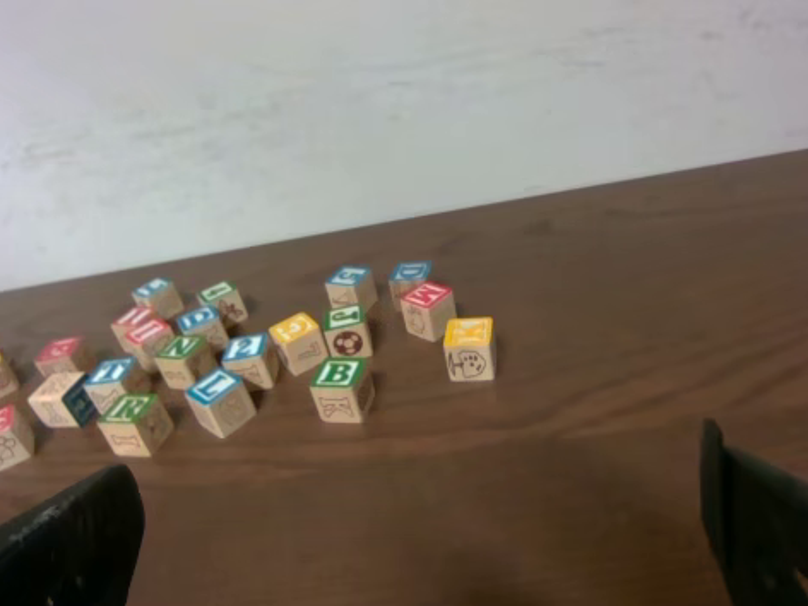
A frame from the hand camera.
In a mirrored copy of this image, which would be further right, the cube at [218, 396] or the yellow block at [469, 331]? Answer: the cube
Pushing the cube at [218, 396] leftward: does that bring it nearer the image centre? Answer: no
